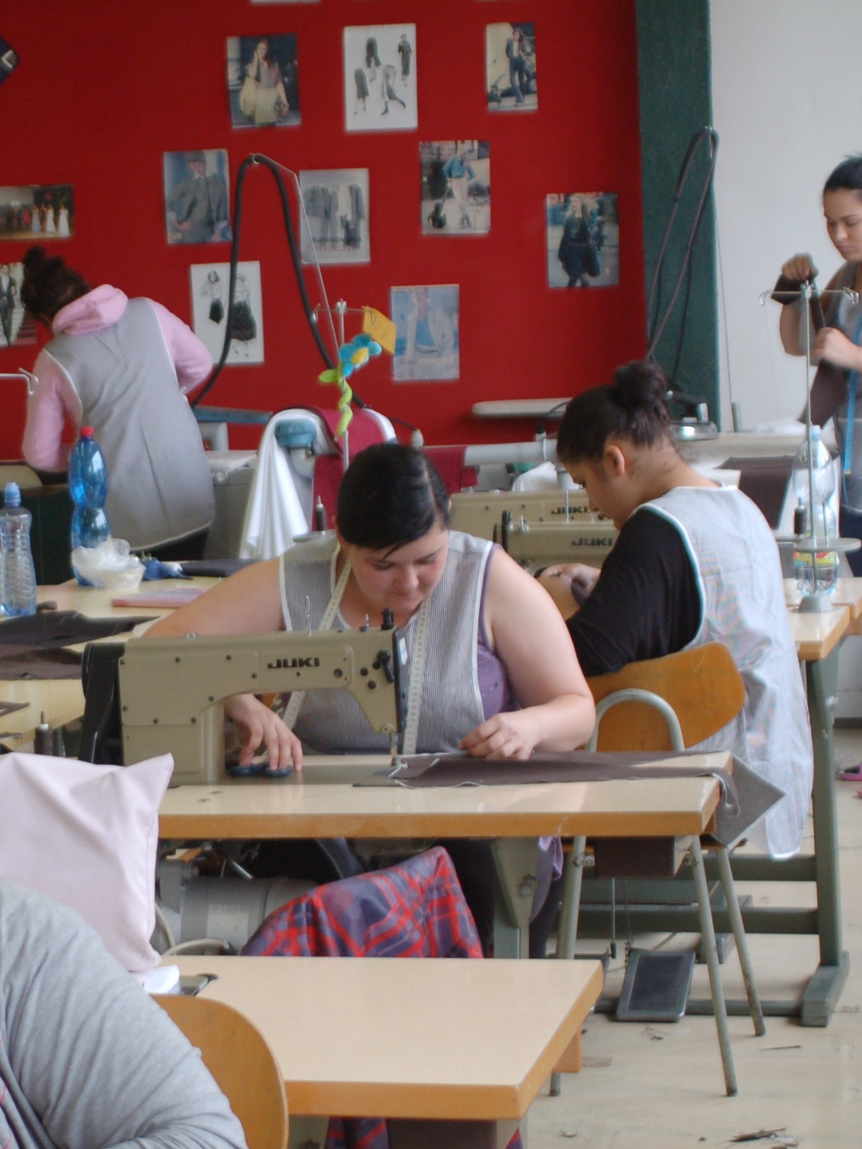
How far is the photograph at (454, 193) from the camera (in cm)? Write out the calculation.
Edges: (454, 140), (454, 235)
True size ≈ 27.8 cm
Size in the image = 235 − 140 = 95 px
Focal length ≈ 3690 px
Distance from the camera = focal length × true size ÷ size in the image = 3690 × 27.8 ÷ 95 = 1079.8 cm
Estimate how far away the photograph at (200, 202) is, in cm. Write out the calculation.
Edges: (196, 150), (196, 243)
True size ≈ 28.0 cm
Size in the image = 243 − 150 = 93 px
Distance from the camera = focal length × true size ÷ size in the image = 3690 × 28.0 ÷ 93 = 1111.0 cm
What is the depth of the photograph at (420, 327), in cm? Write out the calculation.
Edges: (424, 285), (424, 380)
True size ≈ 28.2 cm
Size in the image = 380 − 285 = 95 px
Distance from the camera = focal length × true size ÷ size in the image = 3690 × 28.2 ÷ 95 = 1095.3 cm
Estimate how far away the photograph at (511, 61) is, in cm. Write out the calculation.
Edges: (509, 22), (512, 112)
True size ≈ 25.5 cm
Size in the image = √((512 − 509)² + (112 − 22)²) = 90 px
Distance from the camera = focal length × true size ÷ size in the image = 3690 × 25.5 ÷ 90 = 1045.5 cm
